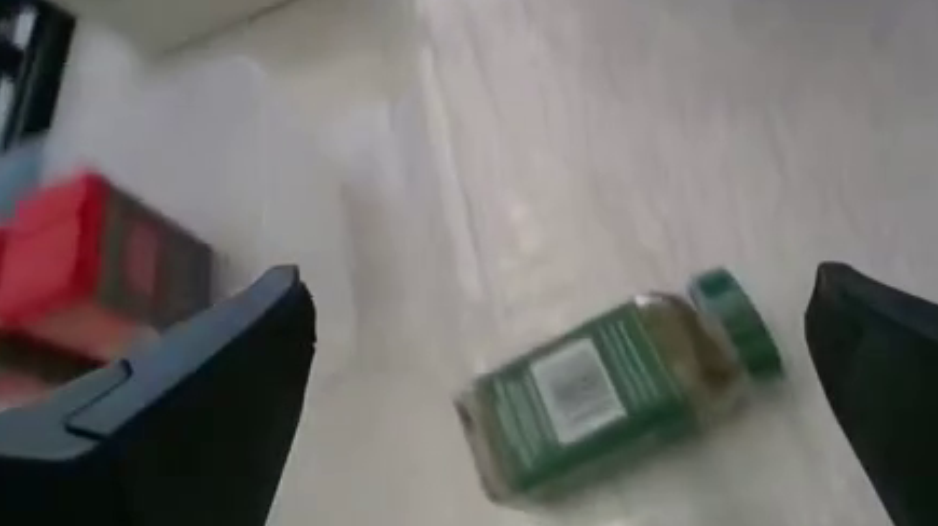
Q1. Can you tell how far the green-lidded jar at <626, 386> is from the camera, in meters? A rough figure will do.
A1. Close to 0.23 m.

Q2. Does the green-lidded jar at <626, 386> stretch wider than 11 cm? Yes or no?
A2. No

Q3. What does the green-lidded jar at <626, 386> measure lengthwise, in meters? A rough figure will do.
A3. Maybe 0.10 m.

